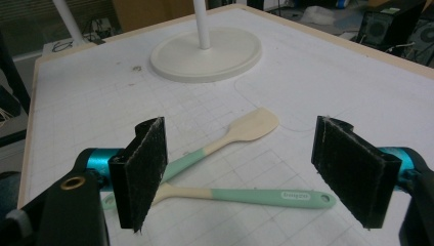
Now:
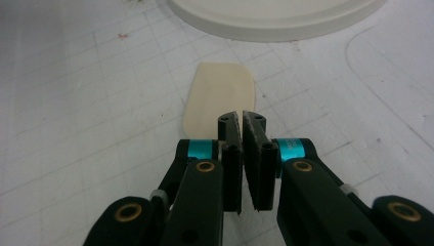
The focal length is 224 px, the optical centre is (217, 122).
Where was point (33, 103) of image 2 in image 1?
[84, 114]
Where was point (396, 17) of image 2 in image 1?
[256, 71]
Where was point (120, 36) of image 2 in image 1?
[129, 85]
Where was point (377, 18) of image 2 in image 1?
[249, 72]
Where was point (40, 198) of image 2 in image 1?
[95, 145]
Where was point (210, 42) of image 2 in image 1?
[175, 84]
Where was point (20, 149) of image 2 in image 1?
[81, 131]
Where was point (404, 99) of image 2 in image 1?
[254, 97]
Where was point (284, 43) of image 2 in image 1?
[209, 83]
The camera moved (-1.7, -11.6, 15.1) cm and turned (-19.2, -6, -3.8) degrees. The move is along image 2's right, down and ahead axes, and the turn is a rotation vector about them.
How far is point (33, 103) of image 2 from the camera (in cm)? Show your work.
In image 1: (84, 114)
Lens distortion: small
Without the rotation = (84, 114) rotated by (19.2, 6, 3.8) degrees = (109, 29)
Parallax in x = 109 - 33 = 76 px
Pixels from centre = 109 - 217 = -108 px
Depth = (focal length * move right - pixels from centre * move ahead) / parallax = (224 * (-1.7) - (-108) * 15.1) / 76 = (-380.8 - (-1630.8)) / 76 = 1250 / 76 = 16.4 cm
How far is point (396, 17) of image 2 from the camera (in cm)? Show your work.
In image 1: (256, 71)
Lens distortion: small
Without the rotation = (256, 71) rotated by (19.2, 6, 3.8) degrees = (296, -17)
Parallax in x = 296 - 396 = -100 px
Pixels from centre = 296 - 217 = 79 px
Depth = (focal length * move right - pixels from centre * move ahead) / parallax = (224 * (-1.7) - 79 * 15.1) / (-100) = (-380.8 - 1192.9) / (-100) = -1573.7 / (-100) = 15.7 cm
